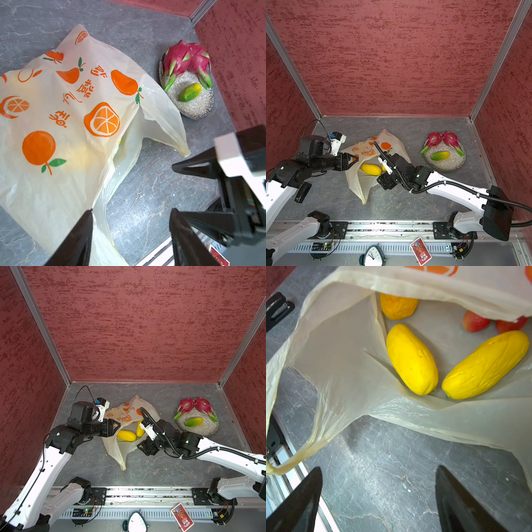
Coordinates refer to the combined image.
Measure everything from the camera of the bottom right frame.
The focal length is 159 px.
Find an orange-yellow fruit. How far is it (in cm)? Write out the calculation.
Position in the image: (397, 307)
Edge pixels: (380, 305), (414, 310)
Size in pixels = sqrt((414 - 380)^2 + (310 - 305)^2) = 34 px
Real size ≈ 6.1 cm
Distance from the camera = focal length * real size / size in pixels = 159 * 6.1 / 34 = 28.5 cm
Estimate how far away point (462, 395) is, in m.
0.214
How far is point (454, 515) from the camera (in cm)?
7.3
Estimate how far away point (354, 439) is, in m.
0.274
